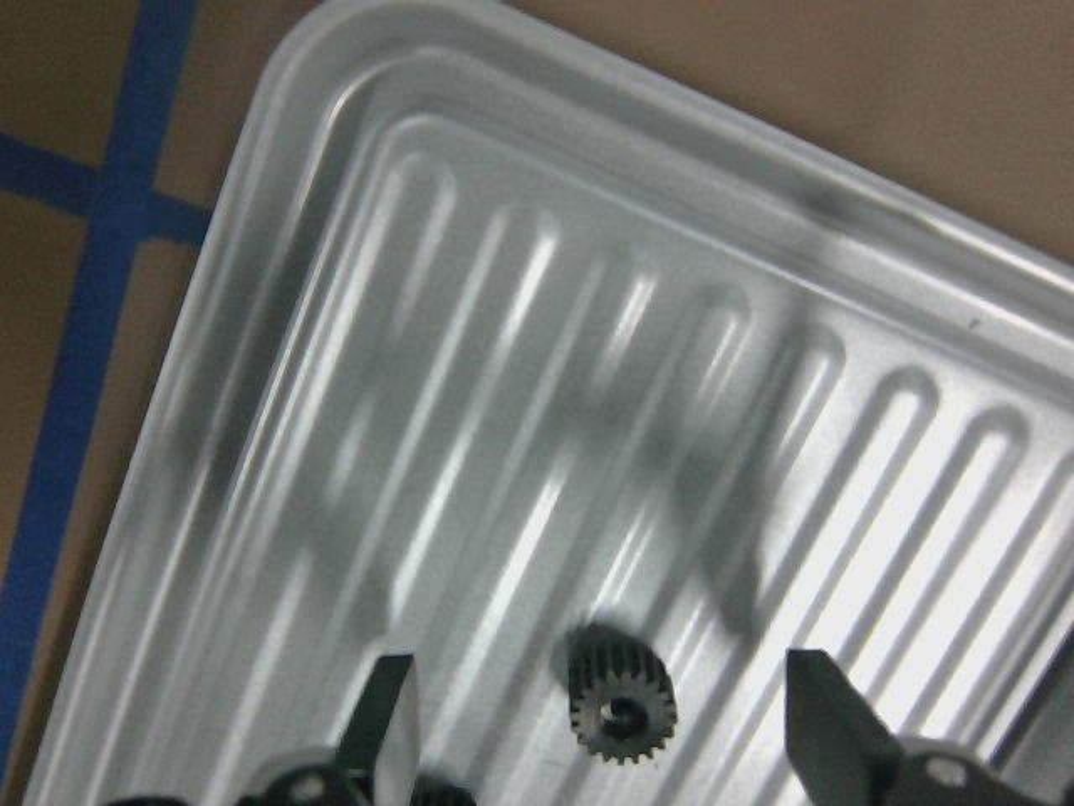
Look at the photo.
If a sideways scanning beam hits the blue tape at 161,29 after the small dark bearing gear at 625,717, is it travelling toward the left or right?
left
Which of the small dark bearing gear at 625,717 or the blue tape at 161,29 would a wiper moving downward from the image's top border reach sooner?
the blue tape
Suppose the blue tape at 161,29 leans over sideways onto the small dark bearing gear at 625,717. Which side of the blue tape at 161,29 should be propped, right or left, camera's view?
right
